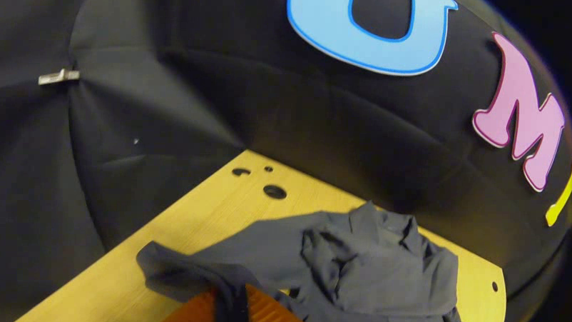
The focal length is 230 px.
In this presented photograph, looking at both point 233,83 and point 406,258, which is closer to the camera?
point 406,258

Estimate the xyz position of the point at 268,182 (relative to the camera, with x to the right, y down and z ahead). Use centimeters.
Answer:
(-4.0, 5.6, 52.5)

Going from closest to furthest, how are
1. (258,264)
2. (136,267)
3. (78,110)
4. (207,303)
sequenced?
(207,303) → (136,267) → (258,264) → (78,110)

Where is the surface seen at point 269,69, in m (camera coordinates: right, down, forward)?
(-0.025, -0.215, 0.440)

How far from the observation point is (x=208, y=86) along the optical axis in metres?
0.497

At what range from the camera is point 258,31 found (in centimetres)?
39.4

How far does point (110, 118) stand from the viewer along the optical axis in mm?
422

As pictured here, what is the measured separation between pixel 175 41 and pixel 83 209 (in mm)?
555

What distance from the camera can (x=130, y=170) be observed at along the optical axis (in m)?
0.499

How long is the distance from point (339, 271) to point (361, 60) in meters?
0.405

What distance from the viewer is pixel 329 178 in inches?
22.44

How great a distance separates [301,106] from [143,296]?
46.9cm

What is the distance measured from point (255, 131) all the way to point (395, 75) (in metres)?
0.357

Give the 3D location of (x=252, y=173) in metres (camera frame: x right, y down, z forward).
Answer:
(-0.080, 0.033, 0.540)

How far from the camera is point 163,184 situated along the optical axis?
0.573m

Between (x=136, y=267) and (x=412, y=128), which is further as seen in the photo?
(x=412, y=128)

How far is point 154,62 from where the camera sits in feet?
1.492

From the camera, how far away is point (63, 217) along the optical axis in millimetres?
364

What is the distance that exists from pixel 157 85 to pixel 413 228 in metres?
0.736

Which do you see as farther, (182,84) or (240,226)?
(182,84)

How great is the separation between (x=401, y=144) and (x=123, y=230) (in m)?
0.777

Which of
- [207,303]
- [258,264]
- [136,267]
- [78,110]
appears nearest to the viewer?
[207,303]

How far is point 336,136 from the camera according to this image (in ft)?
1.604
